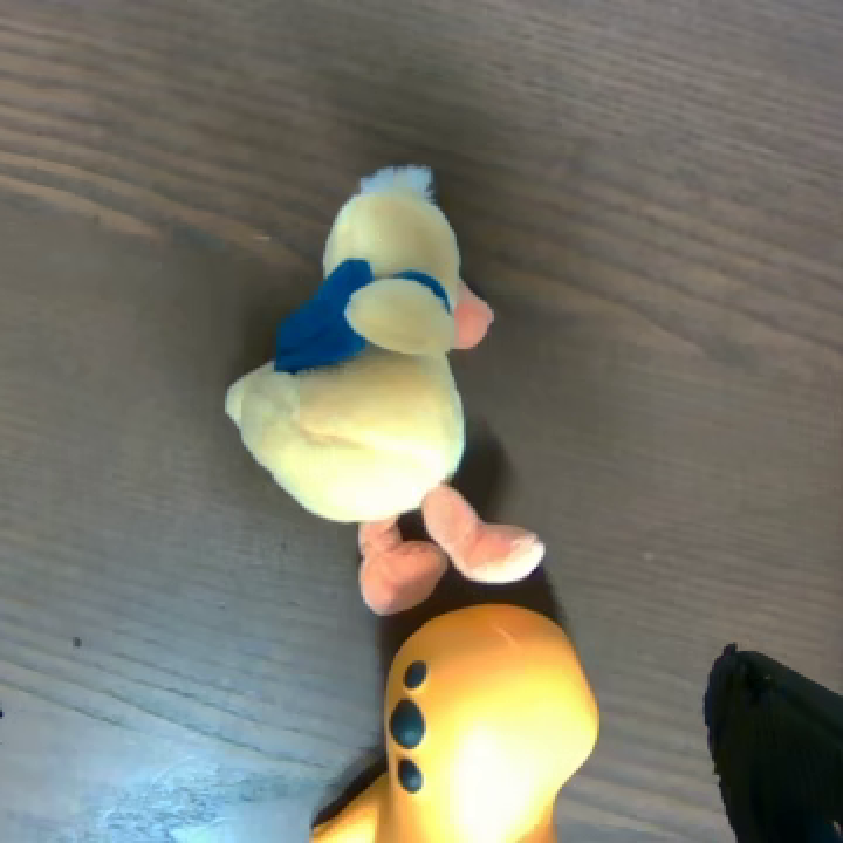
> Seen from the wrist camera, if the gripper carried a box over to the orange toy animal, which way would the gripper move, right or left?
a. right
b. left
a. right
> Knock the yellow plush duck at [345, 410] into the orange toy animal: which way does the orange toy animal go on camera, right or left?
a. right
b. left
a. right
